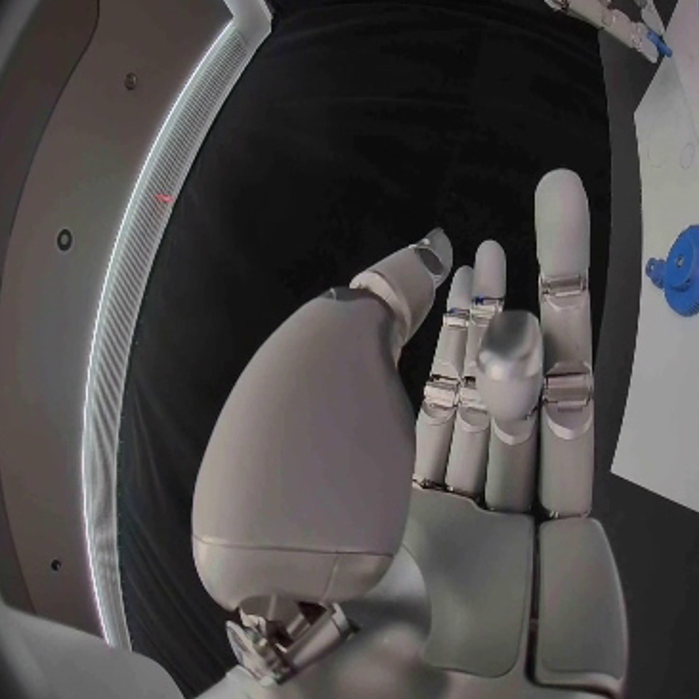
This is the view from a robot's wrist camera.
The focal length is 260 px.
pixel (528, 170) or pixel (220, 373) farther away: pixel (220, 373)
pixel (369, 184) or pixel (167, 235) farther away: pixel (167, 235)
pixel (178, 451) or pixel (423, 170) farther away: pixel (178, 451)
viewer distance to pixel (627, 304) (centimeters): 18.6
